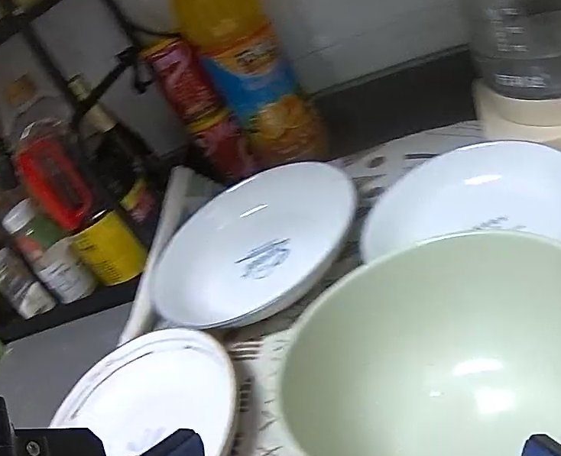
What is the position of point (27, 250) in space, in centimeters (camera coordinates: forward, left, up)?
(62.0, 29.6, -1.9)

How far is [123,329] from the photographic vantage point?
565 millimetres

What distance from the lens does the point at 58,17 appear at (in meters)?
0.60

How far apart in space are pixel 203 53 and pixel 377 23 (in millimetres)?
189

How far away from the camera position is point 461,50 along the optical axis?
578 millimetres

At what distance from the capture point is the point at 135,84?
61.6 centimetres

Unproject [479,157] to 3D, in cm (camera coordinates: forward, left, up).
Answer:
(44.1, -15.9, 6.0)

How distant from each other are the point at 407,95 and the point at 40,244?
1.443 feet

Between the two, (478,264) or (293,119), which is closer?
(478,264)

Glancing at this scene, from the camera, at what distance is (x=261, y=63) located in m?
0.55

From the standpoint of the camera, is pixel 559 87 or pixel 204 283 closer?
pixel 559 87

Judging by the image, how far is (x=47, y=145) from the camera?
1.685 ft

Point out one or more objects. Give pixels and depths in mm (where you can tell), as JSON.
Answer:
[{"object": "orange juice bottle", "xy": [238, 43], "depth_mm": 531}, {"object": "glass kettle", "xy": [559, 13]}, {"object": "leaf plate", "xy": [161, 402], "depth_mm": 430}]

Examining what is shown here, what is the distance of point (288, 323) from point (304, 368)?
17.8cm

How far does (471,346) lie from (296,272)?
0.22m

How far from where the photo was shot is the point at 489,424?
0.26 meters

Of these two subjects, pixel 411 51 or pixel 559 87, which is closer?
pixel 559 87

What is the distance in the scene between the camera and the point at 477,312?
0.907 ft
